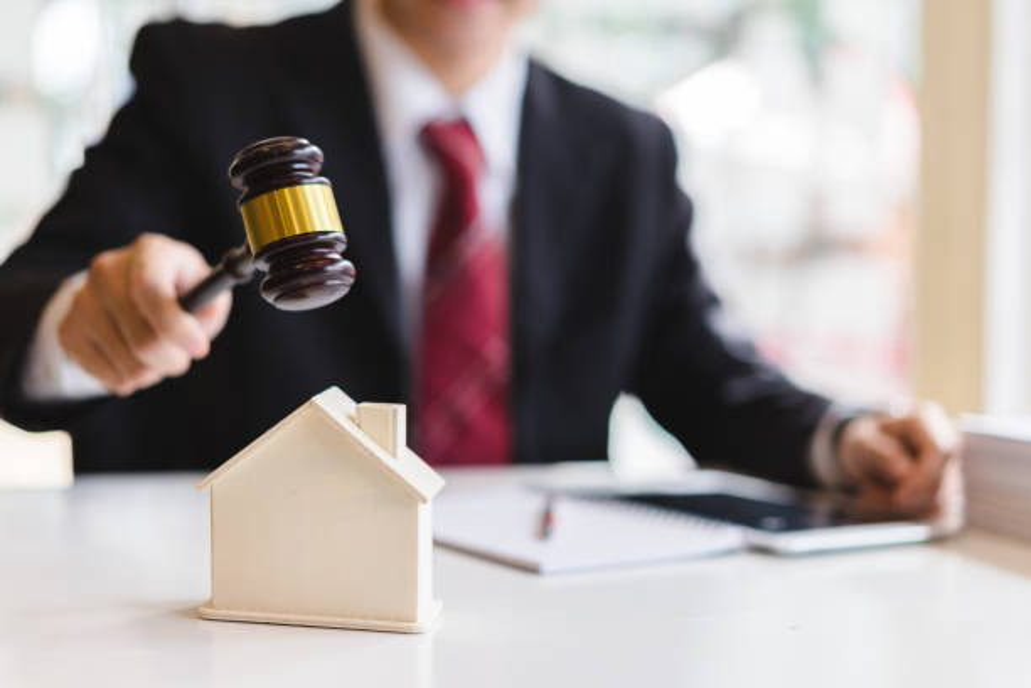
Q: Hey, how wide's the wooden model house? A rough figure will do. Tell me briefly.
A: Close to 12 centimeters.
Q: distance from camera to the suit sleeve at (715, 363)? A rough figure will do. Tell me briefly.
A: 131 centimeters from the camera.
Q: depth from camera for the wooden model house
A rough figure will do. Tell me briefly.
A: It's roughly 74 centimeters from the lens.
Q: how far apart the wooden model house at (325, 523) and the suit sleeve at (715, 363)
A rough figure will do. Tell me briefly.
A: Around 64 centimeters, point to point.
Q: I'd like to know the width of the red necktie. A rough figure will do. Tell me briefly.
A: I'd say 7 centimeters.
Q: In the real world, how wide is the suit lapel at (548, 233)? A rough figure will do. Tell me briefly.
A: Around 7 centimeters across.
Q: Check whether the width of the shirt cuff at (53, 356) is under 10 centimeters. (yes/no)
A: Yes
